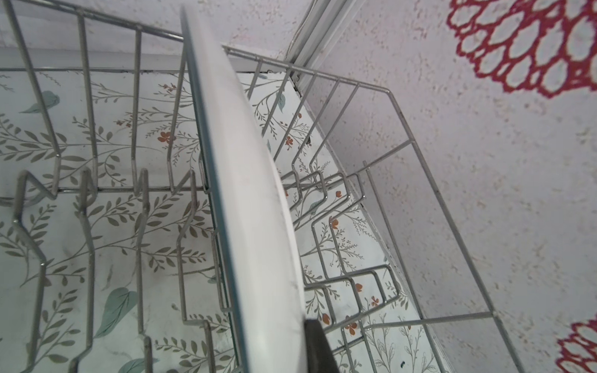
viewer distance to the spot at x=402, y=84 (m) ... 0.340
viewer distance to the spot at x=15, y=308 (m) ... 0.151
viewer distance to the spot at x=478, y=19 (m) ... 0.270
viewer distance to the spot at x=473, y=175 (m) ... 0.306
viewer distance to the spot at x=586, y=325 (m) ... 0.262
viewer distance to the spot at x=495, y=109 (m) ... 0.276
sensor-to-spot at x=106, y=76 distance (m) ... 0.244
